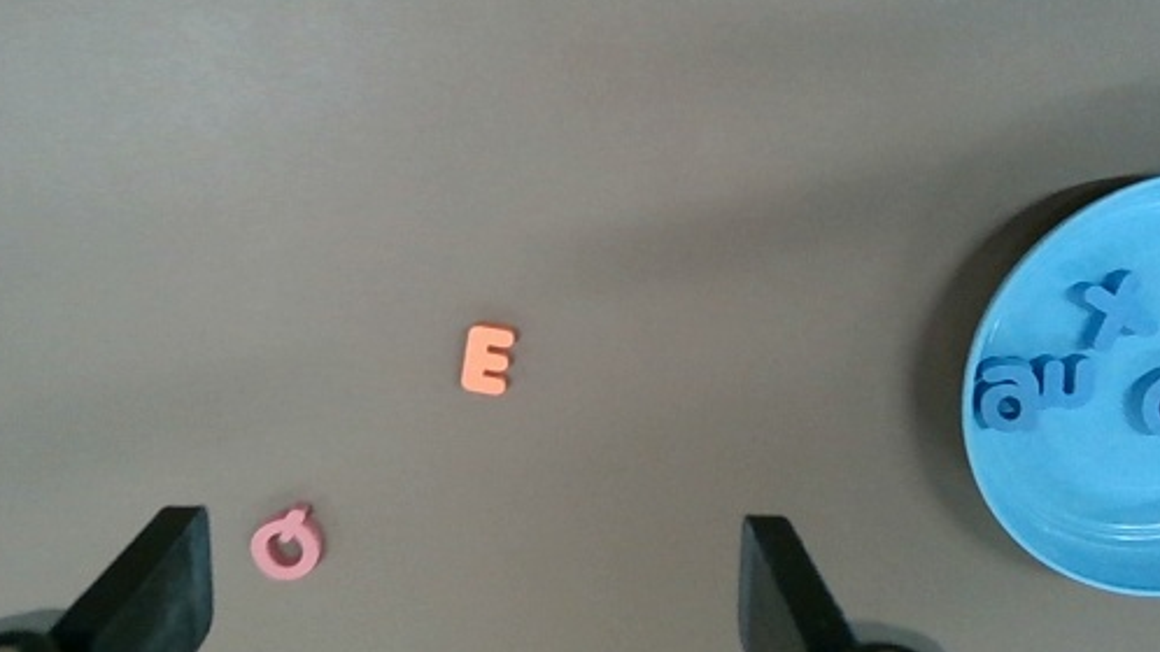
> Before I do anything, I need to know how wide the pink letter is. I need it in cm.
3.6
